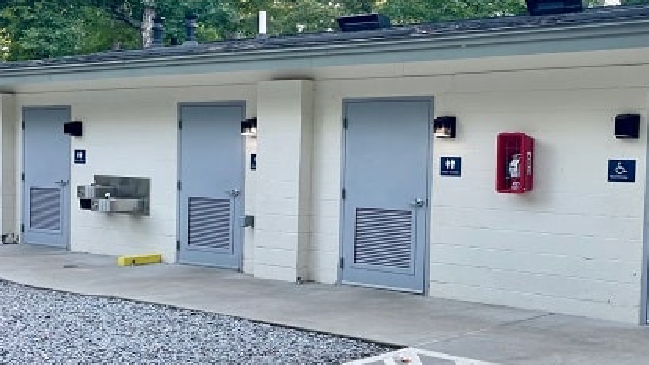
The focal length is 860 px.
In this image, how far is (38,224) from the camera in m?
11.3

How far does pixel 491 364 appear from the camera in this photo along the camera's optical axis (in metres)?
4.95

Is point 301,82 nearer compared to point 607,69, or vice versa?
point 607,69

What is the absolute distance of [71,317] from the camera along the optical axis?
6538mm

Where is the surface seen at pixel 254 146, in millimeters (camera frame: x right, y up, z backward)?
(-678, 357, -8739)

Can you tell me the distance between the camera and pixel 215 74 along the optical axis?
800 centimetres

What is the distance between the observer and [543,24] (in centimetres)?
603

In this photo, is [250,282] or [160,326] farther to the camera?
[250,282]

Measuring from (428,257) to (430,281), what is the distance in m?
0.20

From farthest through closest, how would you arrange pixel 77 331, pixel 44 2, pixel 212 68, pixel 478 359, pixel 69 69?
pixel 44 2, pixel 69 69, pixel 212 68, pixel 77 331, pixel 478 359

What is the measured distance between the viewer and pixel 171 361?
5.20 m

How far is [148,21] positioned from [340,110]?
10.4 m

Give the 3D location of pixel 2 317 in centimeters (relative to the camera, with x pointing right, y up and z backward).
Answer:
(-231, -98, -657)

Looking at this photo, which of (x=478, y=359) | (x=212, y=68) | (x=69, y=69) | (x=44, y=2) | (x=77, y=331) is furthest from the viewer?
(x=44, y=2)

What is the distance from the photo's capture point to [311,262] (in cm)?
833

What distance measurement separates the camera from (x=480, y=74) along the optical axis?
7.11m

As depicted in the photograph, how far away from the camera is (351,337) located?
574cm

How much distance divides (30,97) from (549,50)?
7568 millimetres

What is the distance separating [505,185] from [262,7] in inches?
601

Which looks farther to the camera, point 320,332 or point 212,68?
point 212,68

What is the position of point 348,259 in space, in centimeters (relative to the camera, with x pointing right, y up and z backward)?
(23, -71, -804)

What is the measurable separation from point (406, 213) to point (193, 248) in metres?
2.78

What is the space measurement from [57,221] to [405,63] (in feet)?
19.4
